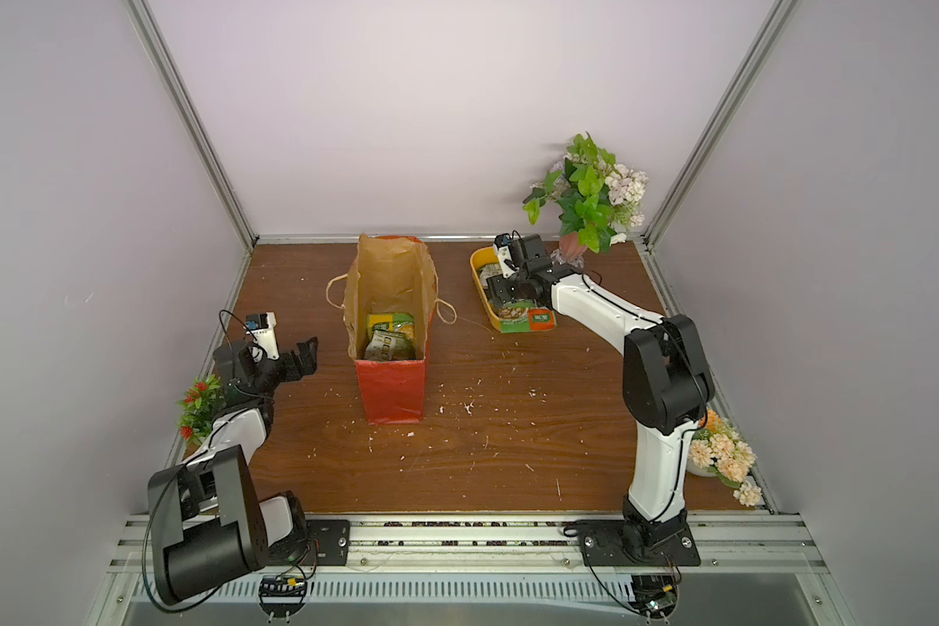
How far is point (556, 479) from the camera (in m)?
0.819
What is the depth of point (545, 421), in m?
0.896
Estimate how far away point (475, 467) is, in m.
0.833
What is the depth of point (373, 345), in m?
0.929
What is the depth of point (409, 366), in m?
0.713
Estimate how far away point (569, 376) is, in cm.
96.0
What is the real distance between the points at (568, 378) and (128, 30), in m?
1.139
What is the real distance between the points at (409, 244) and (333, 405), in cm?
39.2
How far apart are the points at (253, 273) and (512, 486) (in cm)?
84.9
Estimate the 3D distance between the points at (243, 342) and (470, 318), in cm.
54.5
